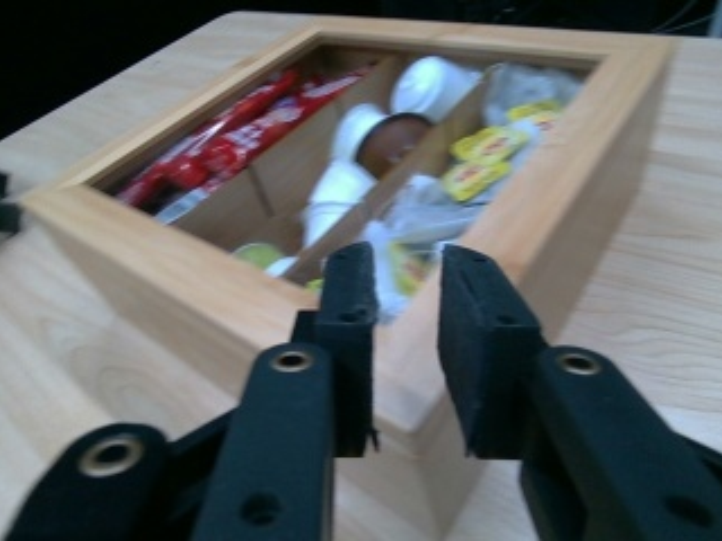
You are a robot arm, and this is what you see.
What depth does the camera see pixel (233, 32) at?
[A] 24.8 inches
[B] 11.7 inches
A
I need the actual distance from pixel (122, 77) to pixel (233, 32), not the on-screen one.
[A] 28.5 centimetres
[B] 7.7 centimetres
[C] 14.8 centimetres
C
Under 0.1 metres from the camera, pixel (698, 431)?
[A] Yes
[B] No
B
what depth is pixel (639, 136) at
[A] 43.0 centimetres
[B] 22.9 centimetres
B
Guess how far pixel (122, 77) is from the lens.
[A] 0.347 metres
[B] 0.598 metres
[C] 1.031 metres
B
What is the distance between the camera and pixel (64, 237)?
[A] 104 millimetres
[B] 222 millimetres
B
